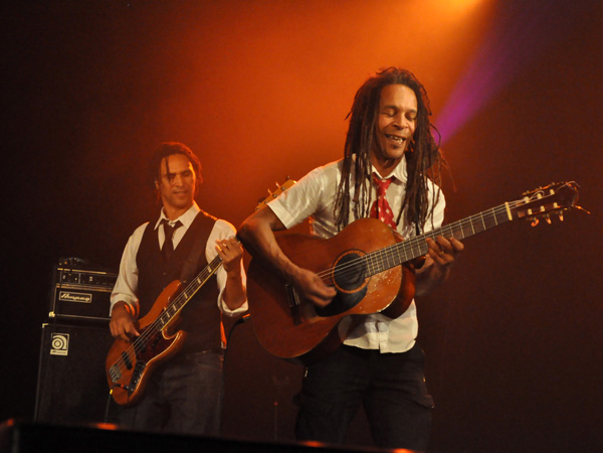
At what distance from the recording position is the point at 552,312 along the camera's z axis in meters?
4.65

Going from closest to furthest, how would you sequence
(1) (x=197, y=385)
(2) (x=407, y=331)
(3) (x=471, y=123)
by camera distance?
(2) (x=407, y=331)
(1) (x=197, y=385)
(3) (x=471, y=123)

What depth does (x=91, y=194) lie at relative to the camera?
5387 millimetres

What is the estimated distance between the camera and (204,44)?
18.0ft

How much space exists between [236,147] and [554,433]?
3.20 m

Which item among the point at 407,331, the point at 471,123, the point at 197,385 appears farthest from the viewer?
the point at 471,123

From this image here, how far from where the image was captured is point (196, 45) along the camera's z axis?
5.49 meters

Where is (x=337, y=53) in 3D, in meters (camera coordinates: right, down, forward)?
(0.29, -1.40, 5.36)

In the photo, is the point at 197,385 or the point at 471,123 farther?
the point at 471,123

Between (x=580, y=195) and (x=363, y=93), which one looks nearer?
(x=363, y=93)

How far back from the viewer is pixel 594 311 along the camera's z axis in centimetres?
458

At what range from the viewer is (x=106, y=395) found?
4.43m

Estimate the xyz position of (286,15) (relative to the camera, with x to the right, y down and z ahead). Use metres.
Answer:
(-0.12, -1.74, 5.45)

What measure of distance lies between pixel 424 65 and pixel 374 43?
1.51 ft

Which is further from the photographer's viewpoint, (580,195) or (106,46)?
(106,46)

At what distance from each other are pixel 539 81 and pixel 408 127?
207 centimetres

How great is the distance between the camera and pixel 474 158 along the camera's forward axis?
4898 millimetres

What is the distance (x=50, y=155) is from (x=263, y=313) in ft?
10.1

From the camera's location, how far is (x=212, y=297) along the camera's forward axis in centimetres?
433

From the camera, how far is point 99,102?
215 inches

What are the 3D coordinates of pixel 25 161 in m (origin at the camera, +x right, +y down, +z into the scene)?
(-2.27, -0.53, 5.41)

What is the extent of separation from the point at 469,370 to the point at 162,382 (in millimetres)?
2188

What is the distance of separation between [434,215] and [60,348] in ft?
8.92
